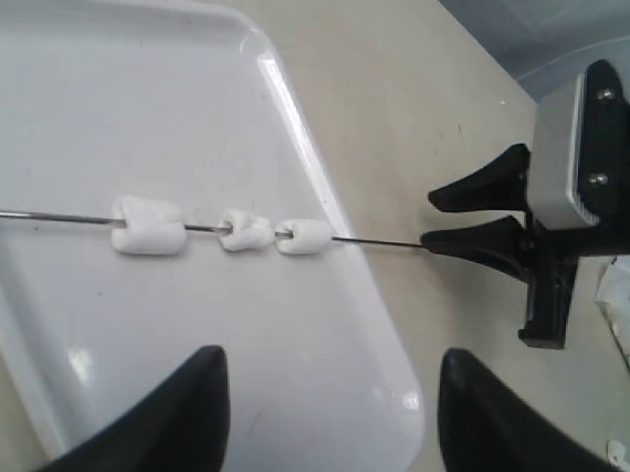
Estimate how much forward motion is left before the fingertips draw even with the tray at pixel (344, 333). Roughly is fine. 15 centimeters
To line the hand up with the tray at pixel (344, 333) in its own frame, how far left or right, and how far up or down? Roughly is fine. right: 1 centimeter / down: 8 centimeters
